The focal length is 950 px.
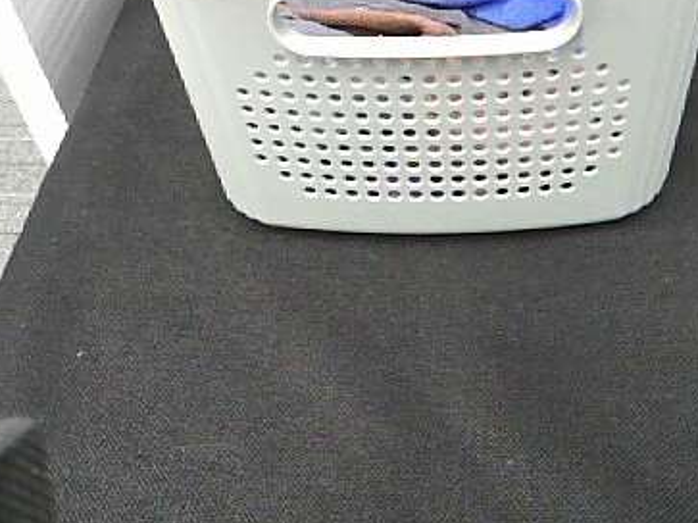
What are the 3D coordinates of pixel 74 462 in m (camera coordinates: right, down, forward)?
(-0.117, 0.086, 0.422)

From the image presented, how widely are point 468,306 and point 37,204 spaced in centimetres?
24.5

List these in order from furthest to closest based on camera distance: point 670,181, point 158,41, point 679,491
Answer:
point 158,41 → point 670,181 → point 679,491

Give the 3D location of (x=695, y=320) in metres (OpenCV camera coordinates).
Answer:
(0.159, 0.027, 0.427)

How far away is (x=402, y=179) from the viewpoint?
44.2 centimetres

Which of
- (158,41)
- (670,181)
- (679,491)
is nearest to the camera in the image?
(679,491)

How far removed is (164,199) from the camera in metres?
0.521

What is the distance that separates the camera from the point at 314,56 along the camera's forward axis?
1.266 feet

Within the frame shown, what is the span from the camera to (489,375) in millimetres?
422

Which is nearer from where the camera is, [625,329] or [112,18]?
[625,329]

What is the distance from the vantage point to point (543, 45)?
0.367 meters

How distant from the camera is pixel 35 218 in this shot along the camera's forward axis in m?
0.524

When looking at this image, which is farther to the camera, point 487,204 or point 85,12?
point 85,12

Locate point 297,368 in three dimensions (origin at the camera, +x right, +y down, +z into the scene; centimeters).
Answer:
(-2.3, 4.9, 43.8)

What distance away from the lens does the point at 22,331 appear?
1.553ft

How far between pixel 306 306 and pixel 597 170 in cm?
15.3

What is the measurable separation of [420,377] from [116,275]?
0.167 m

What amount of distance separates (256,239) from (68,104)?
248 mm

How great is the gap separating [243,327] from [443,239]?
4.26 inches

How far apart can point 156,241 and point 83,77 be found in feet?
0.769

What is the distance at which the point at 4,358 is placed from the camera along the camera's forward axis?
1.523 ft

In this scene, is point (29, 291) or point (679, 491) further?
point (29, 291)

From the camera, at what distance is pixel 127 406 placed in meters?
0.437
